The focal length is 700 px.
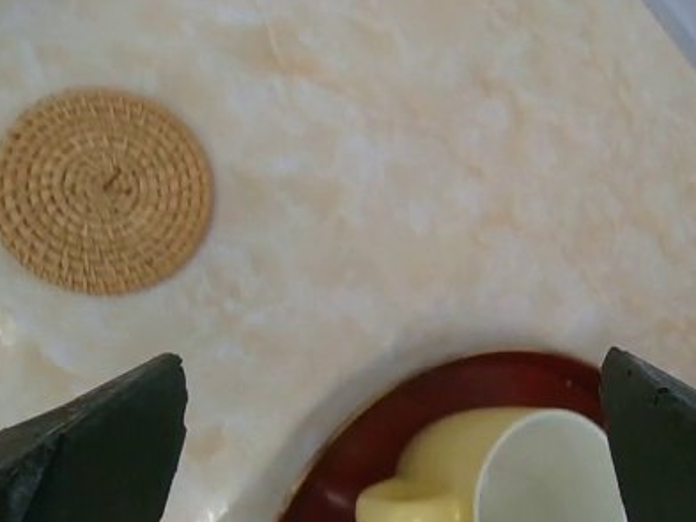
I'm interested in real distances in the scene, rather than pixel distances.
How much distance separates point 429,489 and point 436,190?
17.6 cm

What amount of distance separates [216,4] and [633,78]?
0.289 m

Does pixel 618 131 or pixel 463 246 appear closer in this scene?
pixel 463 246

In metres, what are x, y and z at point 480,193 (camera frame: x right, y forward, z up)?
(0.081, 0.417, 0.041)

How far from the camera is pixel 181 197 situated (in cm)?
35.0

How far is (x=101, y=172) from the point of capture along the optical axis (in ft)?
1.109

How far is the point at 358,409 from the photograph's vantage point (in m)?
0.341

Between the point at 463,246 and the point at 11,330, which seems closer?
the point at 11,330

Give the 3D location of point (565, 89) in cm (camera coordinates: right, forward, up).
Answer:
(14.5, 45.2, 11.4)

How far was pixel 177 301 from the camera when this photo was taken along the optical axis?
0.346m

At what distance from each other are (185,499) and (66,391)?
0.243ft

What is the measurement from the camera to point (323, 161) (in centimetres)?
38.4

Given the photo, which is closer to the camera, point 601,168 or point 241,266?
point 241,266

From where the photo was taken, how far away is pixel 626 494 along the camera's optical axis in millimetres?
128

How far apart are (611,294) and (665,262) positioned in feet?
0.180

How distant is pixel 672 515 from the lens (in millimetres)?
105

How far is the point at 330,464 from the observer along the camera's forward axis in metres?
0.349
